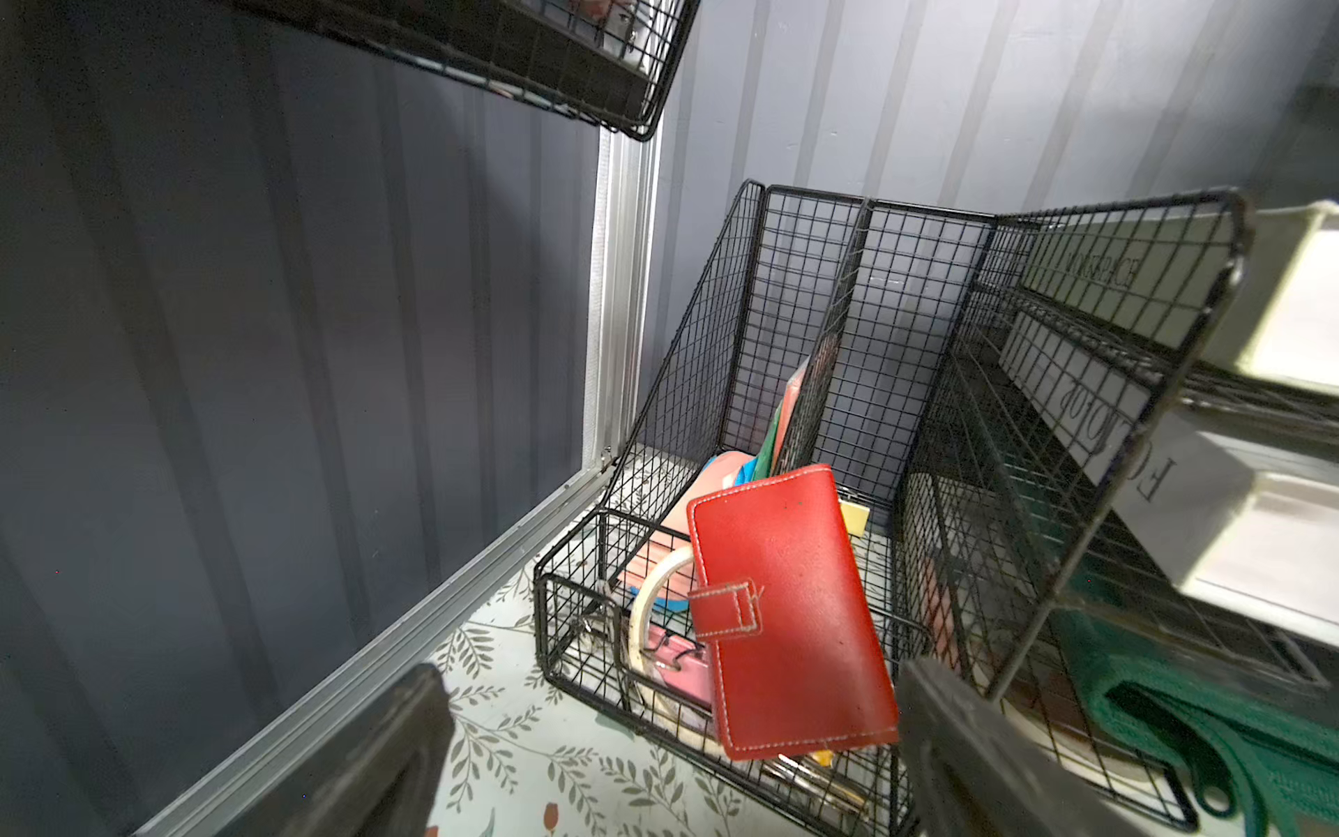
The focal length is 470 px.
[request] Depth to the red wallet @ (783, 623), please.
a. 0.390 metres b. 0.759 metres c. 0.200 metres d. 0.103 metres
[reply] c. 0.200 metres
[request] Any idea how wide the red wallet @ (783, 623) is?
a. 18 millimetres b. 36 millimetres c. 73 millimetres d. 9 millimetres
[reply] c. 73 millimetres
